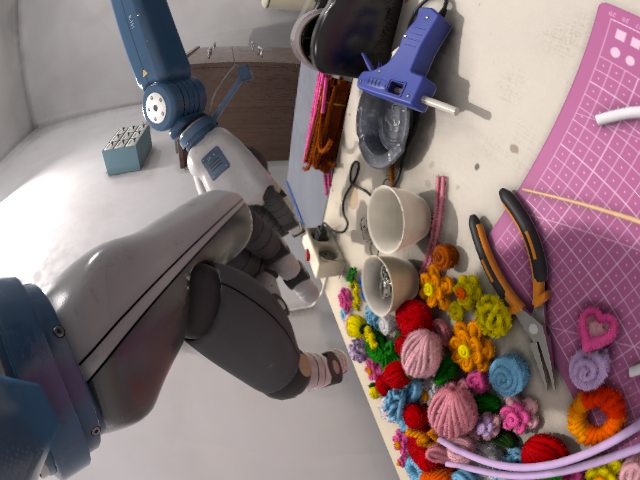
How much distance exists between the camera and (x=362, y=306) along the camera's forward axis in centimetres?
44.6

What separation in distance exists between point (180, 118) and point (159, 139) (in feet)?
3.851

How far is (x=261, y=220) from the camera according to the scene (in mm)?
191

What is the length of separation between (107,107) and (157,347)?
2508 mm

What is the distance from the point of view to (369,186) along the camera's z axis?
385 mm

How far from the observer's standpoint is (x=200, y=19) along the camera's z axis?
1408 mm

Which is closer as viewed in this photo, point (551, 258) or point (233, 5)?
point (551, 258)

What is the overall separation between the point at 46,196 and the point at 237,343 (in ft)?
4.609

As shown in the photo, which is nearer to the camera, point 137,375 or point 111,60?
point 137,375

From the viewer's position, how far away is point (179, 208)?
0.387ft

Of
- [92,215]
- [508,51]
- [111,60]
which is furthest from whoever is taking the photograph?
[111,60]

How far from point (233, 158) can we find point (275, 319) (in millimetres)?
290

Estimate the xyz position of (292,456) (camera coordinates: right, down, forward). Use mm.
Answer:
(-52, 410, 406)

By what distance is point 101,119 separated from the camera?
144.0 centimetres

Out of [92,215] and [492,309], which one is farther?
[92,215]

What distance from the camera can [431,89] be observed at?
205 mm

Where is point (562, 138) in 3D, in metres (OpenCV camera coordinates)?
(0.157, -0.066, 0.120)

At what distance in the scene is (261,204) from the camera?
0.353 metres

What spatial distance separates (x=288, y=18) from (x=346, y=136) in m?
1.929

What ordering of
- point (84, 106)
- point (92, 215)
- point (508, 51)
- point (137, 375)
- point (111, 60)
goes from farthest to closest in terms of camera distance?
point (84, 106) > point (111, 60) > point (92, 215) > point (508, 51) > point (137, 375)

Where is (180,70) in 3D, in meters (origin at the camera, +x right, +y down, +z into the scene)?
(-0.208, -0.253, 0.318)

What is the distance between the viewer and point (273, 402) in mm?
484

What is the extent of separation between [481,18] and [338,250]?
42.3 cm
